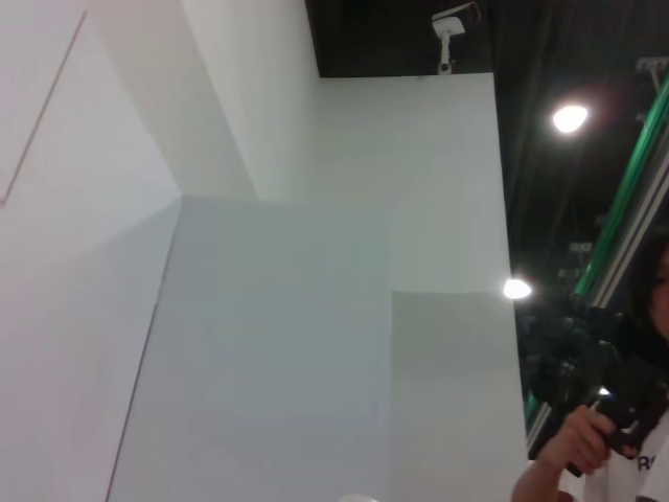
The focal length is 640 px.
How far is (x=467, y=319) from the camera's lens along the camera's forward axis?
2.074 m

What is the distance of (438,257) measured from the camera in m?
2.192

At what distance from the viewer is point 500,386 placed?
6.428ft

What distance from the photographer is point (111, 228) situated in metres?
0.893

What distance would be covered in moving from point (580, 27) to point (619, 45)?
252mm

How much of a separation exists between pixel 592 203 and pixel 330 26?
2.961 metres

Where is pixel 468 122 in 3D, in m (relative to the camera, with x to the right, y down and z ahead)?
(0.550, -0.511, 2.490)

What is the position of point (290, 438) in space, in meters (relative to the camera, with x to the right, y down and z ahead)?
(-0.056, 0.274, 0.947)

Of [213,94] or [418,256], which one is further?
[418,256]

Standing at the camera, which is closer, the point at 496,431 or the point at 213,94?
the point at 213,94

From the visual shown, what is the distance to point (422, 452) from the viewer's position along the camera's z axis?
1874 millimetres

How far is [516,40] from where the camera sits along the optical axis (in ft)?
11.614

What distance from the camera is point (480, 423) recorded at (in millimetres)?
1909

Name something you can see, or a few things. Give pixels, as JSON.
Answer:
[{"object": "person", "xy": [606, 451]}]

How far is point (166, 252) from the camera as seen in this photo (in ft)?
3.533

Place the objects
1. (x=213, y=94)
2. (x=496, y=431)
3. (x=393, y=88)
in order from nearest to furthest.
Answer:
(x=213, y=94), (x=496, y=431), (x=393, y=88)

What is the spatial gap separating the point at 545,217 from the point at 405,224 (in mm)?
3054

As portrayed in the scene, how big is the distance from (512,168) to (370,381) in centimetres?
380.9
